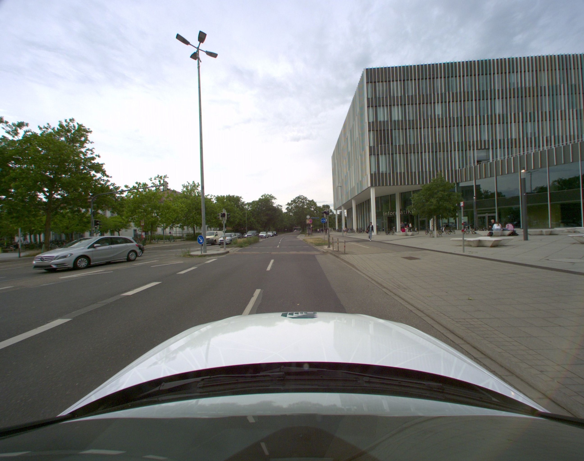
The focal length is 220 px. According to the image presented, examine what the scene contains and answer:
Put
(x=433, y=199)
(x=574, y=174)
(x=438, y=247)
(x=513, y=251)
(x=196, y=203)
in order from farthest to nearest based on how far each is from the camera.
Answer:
(x=196, y=203)
(x=574, y=174)
(x=433, y=199)
(x=438, y=247)
(x=513, y=251)

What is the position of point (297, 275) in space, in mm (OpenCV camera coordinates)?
(57, 1567, 7490)

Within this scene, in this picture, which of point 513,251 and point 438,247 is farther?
point 438,247

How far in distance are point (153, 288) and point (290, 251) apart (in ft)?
34.3

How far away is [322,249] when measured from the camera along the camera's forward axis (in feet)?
57.0

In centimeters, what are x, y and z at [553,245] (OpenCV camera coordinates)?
(1226, 75, 1039)

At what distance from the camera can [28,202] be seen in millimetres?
17858

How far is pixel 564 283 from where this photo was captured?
15.8 feet

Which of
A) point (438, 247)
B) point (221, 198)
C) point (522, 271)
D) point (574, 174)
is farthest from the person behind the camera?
point (221, 198)

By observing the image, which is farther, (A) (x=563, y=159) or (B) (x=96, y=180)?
(A) (x=563, y=159)

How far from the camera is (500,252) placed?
946 cm

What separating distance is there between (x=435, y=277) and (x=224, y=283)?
6137 mm

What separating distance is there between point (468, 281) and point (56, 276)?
1426 cm

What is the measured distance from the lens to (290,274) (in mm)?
7838

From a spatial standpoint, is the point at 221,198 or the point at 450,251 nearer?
the point at 450,251

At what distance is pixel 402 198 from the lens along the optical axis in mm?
44812

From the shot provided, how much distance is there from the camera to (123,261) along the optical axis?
13279mm

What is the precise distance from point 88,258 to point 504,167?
46.0m

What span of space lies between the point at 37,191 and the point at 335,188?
68.3 m

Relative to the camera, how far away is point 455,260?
27.1 feet

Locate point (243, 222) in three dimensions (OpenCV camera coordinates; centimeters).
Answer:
(-1728, -209, 7137)

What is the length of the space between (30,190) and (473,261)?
29.1 meters

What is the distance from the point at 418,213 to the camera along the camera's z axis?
22154 mm
